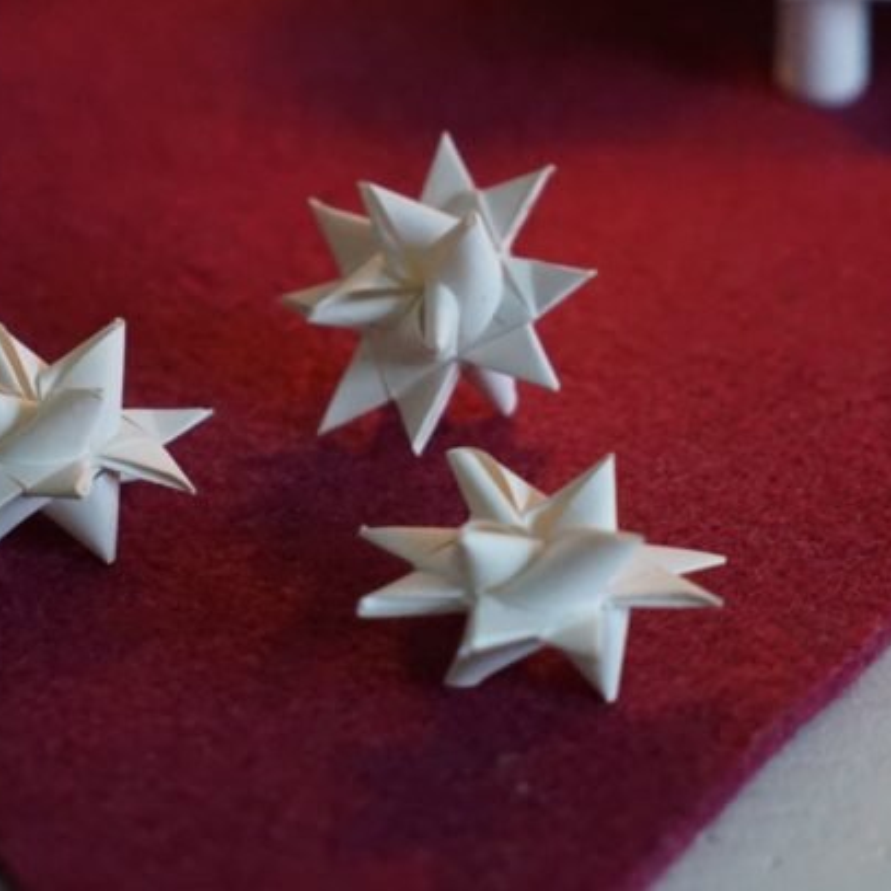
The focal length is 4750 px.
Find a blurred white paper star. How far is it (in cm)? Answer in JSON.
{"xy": [535, 574], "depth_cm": 51.6}
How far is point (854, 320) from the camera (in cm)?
58.4
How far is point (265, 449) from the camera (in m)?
0.562
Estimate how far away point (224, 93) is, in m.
0.650
